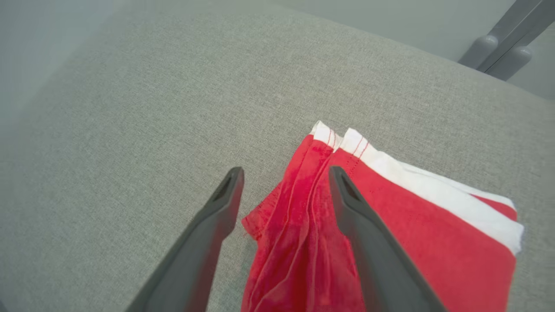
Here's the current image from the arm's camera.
[request] Where along the depth axis is point (156, 155), counting from the camera in m?
[reply] Around 0.22 m.
[request] Tell me the distance from the viewpoint to point (426, 151). Measure in m.
[reply] Around 0.19 m.
[request] At what distance from the camera does point (446, 28) appear in m?
[reply] Around 0.43 m.
[request] Order point (424, 16) and point (339, 95) by distance to the camera: which is closest?
[reply] Point (339, 95).
